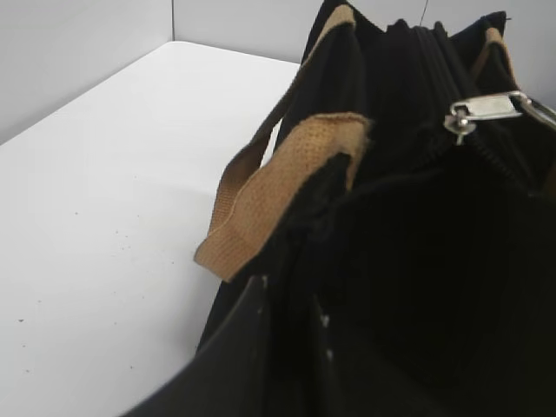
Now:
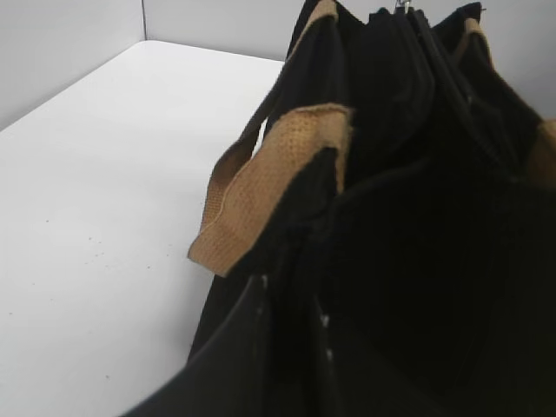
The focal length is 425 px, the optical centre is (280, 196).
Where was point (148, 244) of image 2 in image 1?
[160, 243]
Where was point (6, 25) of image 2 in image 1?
[38, 20]
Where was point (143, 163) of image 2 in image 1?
[161, 162]
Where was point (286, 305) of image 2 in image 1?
on the gripper
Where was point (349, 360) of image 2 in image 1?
on the gripper
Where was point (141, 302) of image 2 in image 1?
[149, 301]
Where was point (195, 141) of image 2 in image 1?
[213, 143]
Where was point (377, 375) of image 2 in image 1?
on the gripper
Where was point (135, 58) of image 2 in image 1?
[161, 58]
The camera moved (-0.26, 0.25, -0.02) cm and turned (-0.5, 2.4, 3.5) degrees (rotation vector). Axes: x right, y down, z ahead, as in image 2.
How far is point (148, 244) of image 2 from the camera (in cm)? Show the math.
In image 1: (160, 243)
Lens distortion: small
With the camera's turn undone = (160, 243) rotated by (0.5, -2.4, -3.5) degrees = (144, 248)
Parallax in x = 144 − 148 = -4 px, too small to triangulate
Depth by eye ≈ 27.1 cm
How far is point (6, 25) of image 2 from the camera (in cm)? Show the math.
In image 1: (38, 20)
Lens distortion: small
With the camera's turn undone = (38, 20) rotated by (0.5, -2.4, -3.5) degrees = (2, 27)
Parallax in x = 2 − 6 = -4 px, too small to triangulate
Depth by eye ≈ 37.7 cm
